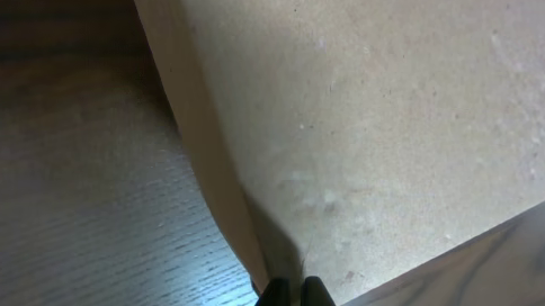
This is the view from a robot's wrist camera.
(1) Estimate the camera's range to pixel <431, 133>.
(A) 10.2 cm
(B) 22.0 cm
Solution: (A)
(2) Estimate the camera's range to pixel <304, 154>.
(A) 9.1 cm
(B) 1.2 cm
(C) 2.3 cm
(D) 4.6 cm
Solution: (A)
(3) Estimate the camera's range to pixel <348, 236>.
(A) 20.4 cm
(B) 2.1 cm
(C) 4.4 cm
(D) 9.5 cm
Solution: (D)
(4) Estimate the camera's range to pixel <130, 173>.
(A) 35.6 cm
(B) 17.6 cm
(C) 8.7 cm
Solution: (B)
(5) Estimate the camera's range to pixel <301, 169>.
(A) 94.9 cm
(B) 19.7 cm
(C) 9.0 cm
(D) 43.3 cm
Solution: (C)
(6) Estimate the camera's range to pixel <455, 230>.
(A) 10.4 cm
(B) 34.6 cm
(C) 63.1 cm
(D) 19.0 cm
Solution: (A)
